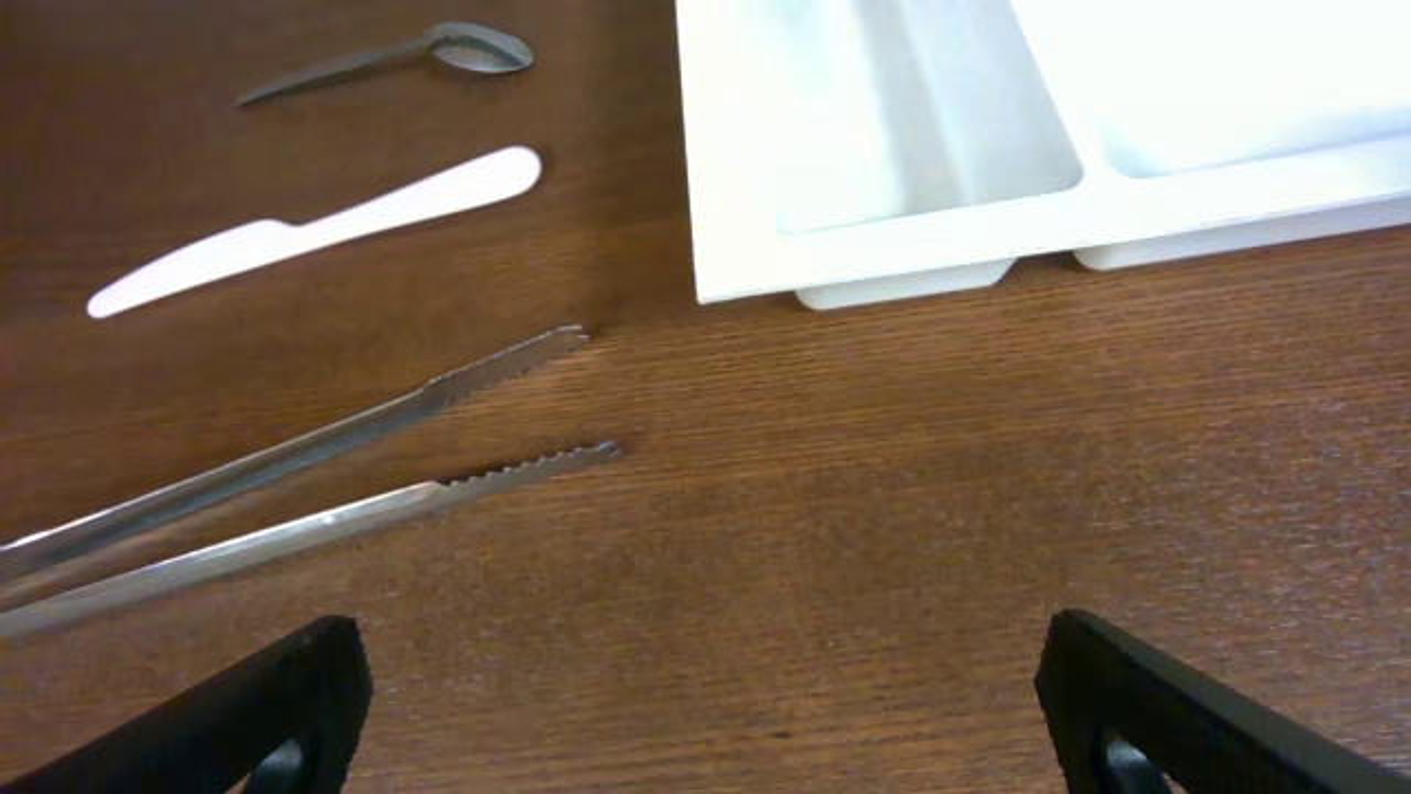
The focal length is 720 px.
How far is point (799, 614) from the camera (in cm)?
17.3
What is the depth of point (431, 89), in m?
0.29
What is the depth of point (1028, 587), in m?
0.17
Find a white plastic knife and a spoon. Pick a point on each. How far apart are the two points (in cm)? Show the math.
White plastic knife: at (488, 179), depth: about 25.6 cm
Spoon: at (481, 51), depth: about 28.8 cm
Offset in the image plane: about 6.3 cm
Depth offset = 28.8 - 25.6 = 3.2 cm
Distance = sqrt(offset in the image plane^2 + depth offset^2) = sqrt(6.3^2 + 3.2^2) = 7.1 cm
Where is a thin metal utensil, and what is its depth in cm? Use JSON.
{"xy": [360, 517], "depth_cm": 20.3}
